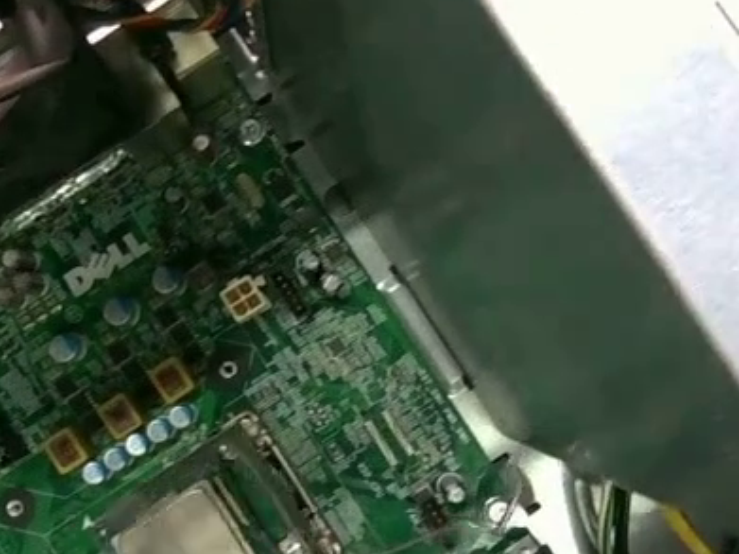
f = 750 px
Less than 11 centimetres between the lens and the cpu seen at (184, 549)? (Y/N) N
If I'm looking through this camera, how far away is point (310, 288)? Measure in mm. 221 millimetres from the camera.
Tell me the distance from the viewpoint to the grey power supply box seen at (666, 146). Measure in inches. Roughly 3.3 inches.
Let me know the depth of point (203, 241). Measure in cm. The depth is 22.0 centimetres.
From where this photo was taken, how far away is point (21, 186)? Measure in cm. Somewhere near 16.5 centimetres.
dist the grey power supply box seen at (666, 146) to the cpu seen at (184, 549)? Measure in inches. 6.8 inches
